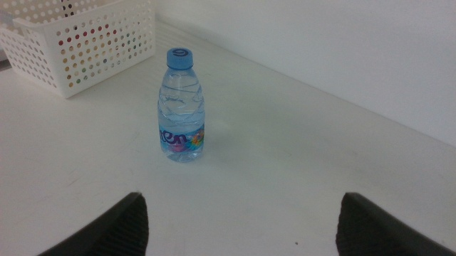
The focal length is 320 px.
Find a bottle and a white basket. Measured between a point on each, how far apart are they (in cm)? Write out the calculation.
Bottle: at (181, 99), depth ≈ 39.8 cm
White basket: at (73, 40), depth ≈ 52.4 cm
Difference across the image ≈ 21.9 cm
Depth difference = 52.4 - 39.8 = 12.6 cm
Total distance = sqrt(difference across the image^2 + depth difference^2) = sqrt(21.9^2 + 12.6^2) = 25.3 cm
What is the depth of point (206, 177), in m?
0.448
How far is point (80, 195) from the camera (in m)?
0.409
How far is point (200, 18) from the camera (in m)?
0.765
